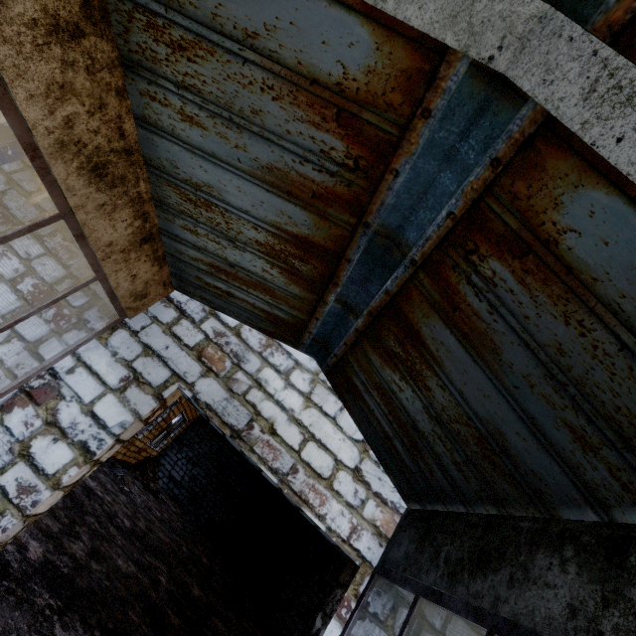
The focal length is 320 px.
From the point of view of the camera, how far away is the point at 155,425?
574 inches

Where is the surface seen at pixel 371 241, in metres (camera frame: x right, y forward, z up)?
(0.35, 2.09, 0.50)

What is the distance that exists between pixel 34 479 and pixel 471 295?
3.57m

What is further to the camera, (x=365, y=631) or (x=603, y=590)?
(x=365, y=631)

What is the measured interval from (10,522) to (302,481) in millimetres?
2308

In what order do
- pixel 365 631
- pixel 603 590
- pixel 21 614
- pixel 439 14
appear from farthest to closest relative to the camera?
pixel 21 614 > pixel 365 631 > pixel 603 590 > pixel 439 14

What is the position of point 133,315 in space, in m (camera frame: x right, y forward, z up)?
(-1.97, 3.40, 0.03)

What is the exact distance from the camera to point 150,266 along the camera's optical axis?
3.08 m

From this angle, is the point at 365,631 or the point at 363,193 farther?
the point at 365,631

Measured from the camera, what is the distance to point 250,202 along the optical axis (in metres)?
2.21

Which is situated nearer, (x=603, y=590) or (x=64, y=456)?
(x=603, y=590)

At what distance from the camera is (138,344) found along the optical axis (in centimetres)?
331

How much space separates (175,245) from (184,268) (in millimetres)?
318

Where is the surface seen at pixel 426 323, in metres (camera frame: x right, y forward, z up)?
(0.70, 2.04, -0.04)

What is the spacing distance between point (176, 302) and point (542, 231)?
345 cm

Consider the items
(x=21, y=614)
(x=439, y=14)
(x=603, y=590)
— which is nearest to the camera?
(x=439, y=14)

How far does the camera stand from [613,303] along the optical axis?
3.97ft

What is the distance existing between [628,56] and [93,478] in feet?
37.2

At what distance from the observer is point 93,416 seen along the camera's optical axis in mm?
2906

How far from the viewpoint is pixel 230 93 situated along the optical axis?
1.67 metres

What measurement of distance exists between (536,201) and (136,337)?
353 cm

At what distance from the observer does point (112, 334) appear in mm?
3293

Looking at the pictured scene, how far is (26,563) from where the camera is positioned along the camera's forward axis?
3.59m
